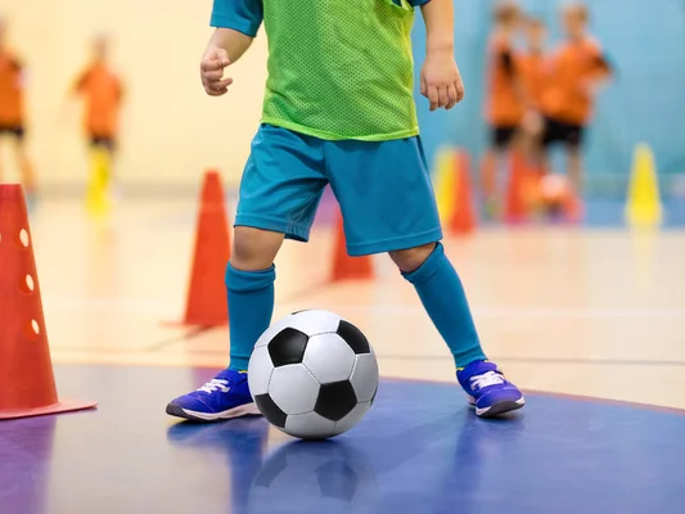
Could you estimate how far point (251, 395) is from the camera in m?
4.79

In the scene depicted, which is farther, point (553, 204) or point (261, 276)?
point (553, 204)

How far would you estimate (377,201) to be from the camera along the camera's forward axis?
193 inches

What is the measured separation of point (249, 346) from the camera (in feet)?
16.5

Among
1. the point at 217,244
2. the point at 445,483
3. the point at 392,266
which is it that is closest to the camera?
the point at 445,483

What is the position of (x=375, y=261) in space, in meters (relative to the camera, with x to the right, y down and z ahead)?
(0.20, 0.03, 11.71)

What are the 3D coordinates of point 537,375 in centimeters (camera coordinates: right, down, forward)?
(60, 36, 585)

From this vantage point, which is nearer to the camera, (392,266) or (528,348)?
(528,348)

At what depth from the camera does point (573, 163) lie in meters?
18.6

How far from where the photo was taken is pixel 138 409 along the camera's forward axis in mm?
5041

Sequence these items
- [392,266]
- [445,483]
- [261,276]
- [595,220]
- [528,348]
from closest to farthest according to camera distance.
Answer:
[445,483], [261,276], [528,348], [392,266], [595,220]

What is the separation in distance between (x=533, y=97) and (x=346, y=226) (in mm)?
14720

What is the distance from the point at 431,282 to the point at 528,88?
48.3ft

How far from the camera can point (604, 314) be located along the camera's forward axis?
26.2 ft

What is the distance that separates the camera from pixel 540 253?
1210 centimetres

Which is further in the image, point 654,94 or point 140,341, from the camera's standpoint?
point 654,94

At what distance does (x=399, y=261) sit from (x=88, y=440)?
1.02 m

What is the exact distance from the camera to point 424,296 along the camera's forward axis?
5.09 m

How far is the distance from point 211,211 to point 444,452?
378cm

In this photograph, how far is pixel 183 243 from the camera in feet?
45.4

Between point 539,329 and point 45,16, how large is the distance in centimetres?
1993

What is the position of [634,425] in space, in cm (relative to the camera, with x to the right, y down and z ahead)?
(71, 41, 467)

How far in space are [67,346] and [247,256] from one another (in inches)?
83.0
